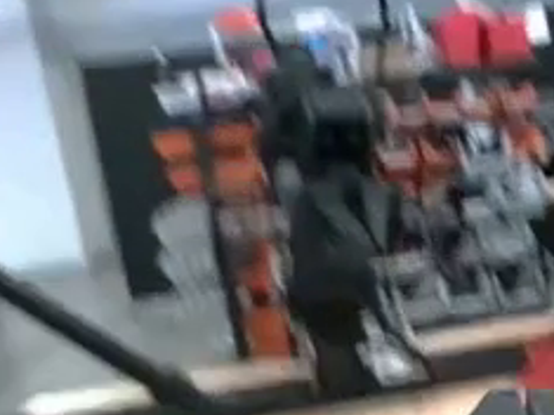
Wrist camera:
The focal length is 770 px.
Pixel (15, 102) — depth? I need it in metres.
4.715m or so.
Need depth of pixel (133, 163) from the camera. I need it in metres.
Looks like 4.037m.
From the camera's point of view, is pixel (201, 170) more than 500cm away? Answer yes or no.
No
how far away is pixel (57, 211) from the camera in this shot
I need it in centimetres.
Approximately 475.4cm.
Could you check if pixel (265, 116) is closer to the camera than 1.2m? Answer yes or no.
Yes
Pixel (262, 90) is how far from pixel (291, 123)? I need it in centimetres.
It comes to 3.6cm.
